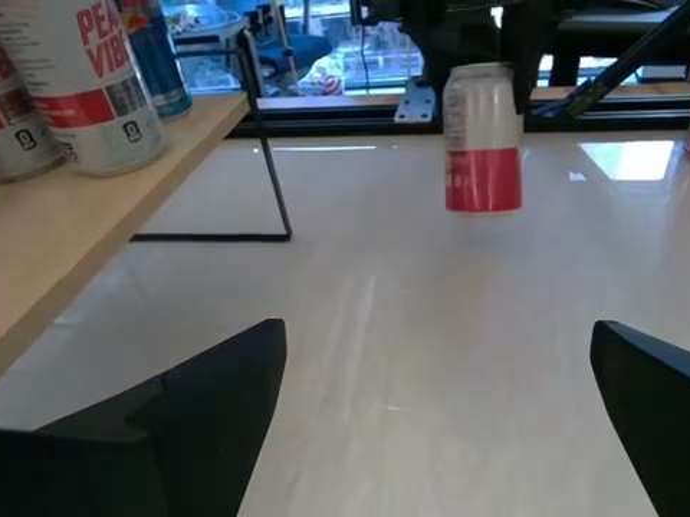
Along the camera's viewing axis, point (345, 112) is 69 centimeters out.
In the depth comparison of point (605, 451) and point (334, 50), the closer one is point (605, 451).
From the camera's viewpoint, the closer of point (347, 435) and point (626, 220) is point (347, 435).
Point (101, 302) lies at roughly 43 centimeters from the camera.
From the look of it, point (154, 99) is 33 centimeters from the camera.
